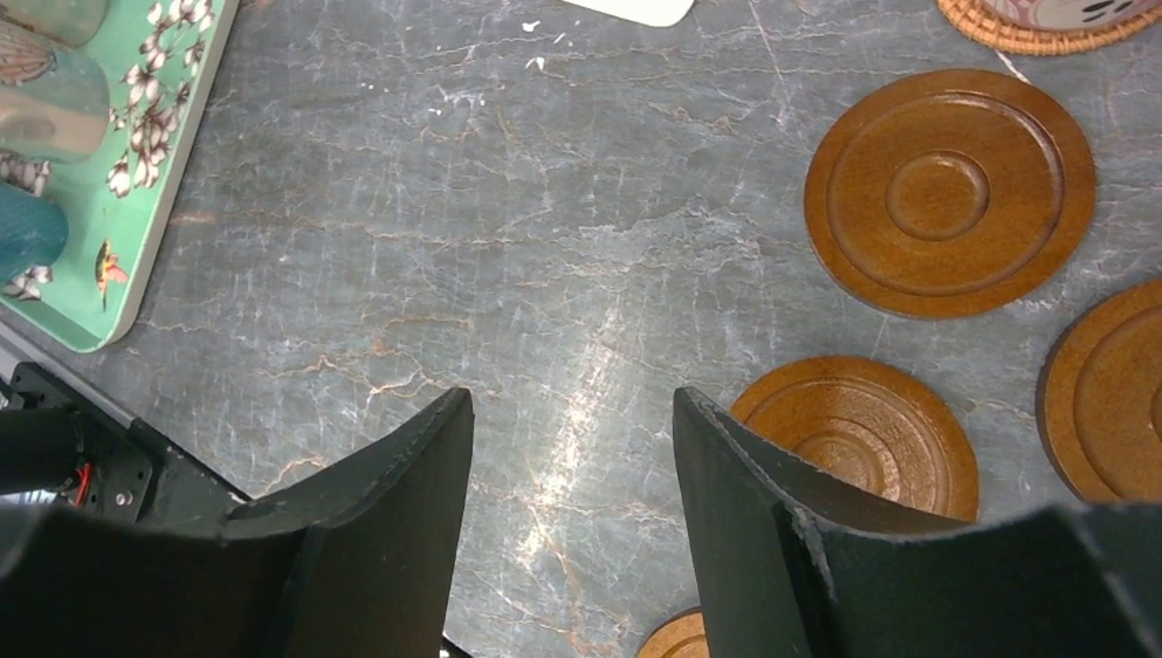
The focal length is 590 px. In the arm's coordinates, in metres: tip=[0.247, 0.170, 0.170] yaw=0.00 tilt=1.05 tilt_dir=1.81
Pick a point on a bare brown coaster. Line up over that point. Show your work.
Bare brown coaster: at (1099, 400)
Going straight down, the gripper lands at: (695, 399)
Error right in the picture ≈ 0.161 m
Error up in the picture ≈ -0.001 m
Picture right, in the arm's axes = (cos(yaw), sin(yaw)) = (cos(0.00), sin(0.00)) = (1.000, 0.000)
Picture up, in the arm's axes = (-sin(yaw), cos(yaw)) = (0.000, 1.000)
Move = error right × picture right + error up × picture up = 0.161 × (1.000, 0.000) + (-0.001) × (0.000, 1.000) = (0.161, -0.001) m
New position = tip + move = (0.247, 0.170) + (0.161, -0.001) = (0.408, 0.169) m
Length of the move = √(0.161² + (-0.001)²) = 0.161 m
Lined up already (within 0.02 m)? 0.161 ≥ 0.02, so no
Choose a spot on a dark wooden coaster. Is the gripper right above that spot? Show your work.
Dark wooden coaster: at (954, 178)
Going straight down, the gripper lands at: (695, 399)
Error right in the picture ≈ 0.118 m
Error up in the picture ≈ 0.095 m
Picture right, in the arm's axes = (cos(yaw), sin(yaw)) = (cos(0.00), sin(0.00)) = (1.000, 0.000)
Picture up, in the arm's axes = (-sin(yaw), cos(yaw)) = (0.000, 1.000)
Move = error right × picture right + error up × picture up = 0.118 × (1.000, 0.000) + 0.095 × (0.000, 1.000) = (0.118, 0.095) m
New position = tip + move = (0.247, 0.170) + (0.118, 0.095) = (0.365, 0.265) m
Length of the move = √(0.118² + 0.095²) = 0.151 m
Lined up (within 0.02 m)? 0.151 ≥ 0.02, so no
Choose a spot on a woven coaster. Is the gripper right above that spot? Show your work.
Woven coaster: at (981, 26)
Going straight down, the gripper lands at: (695, 399)
Error right in the picture ≈ 0.132 m
Error up in the picture ≈ 0.162 m
Picture right, in the arm's axes = (cos(yaw), sin(yaw)) = (cos(0.00), sin(0.00)) = (1.000, 0.000)
Picture up, in the arm's axes = (-sin(yaw), cos(yaw)) = (0.000, 1.000)
Move = error right × picture right + error up × picture up = 0.132 × (1.000, 0.000) + 0.162 × (0.000, 1.000) = (0.132, 0.162) m
New position = tip + move = (0.247, 0.170) + (0.132, 0.162) = (0.379, 0.332) m
Length of the move = √(0.132² + 0.162²) = 0.209 m
Lined up (within 0.02 m)? 0.209 ≥ 0.02, so no
